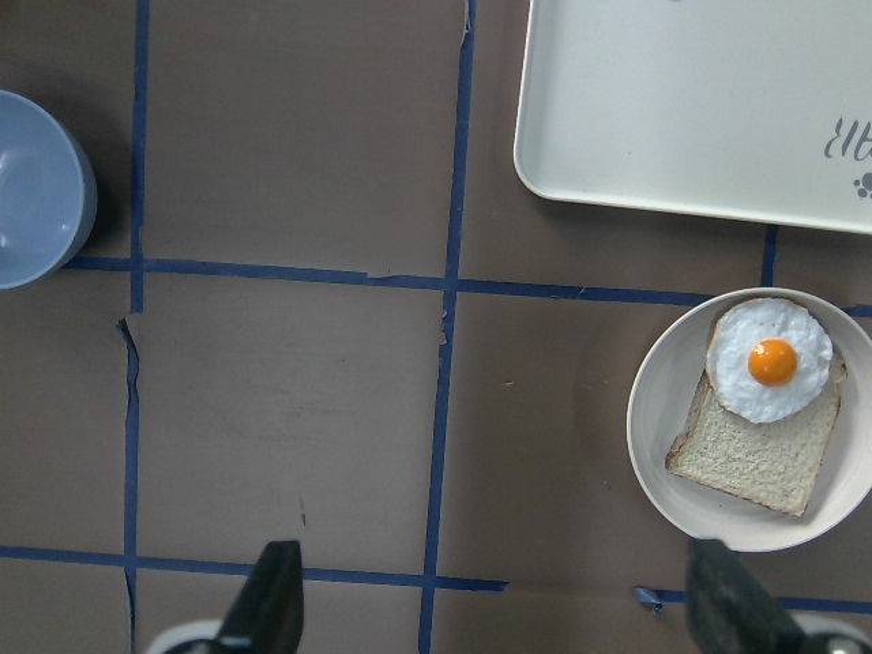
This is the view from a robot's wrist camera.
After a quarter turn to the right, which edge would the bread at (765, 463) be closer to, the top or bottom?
Bottom

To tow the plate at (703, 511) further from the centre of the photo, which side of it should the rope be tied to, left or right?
Right

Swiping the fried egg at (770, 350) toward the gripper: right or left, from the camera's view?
Left

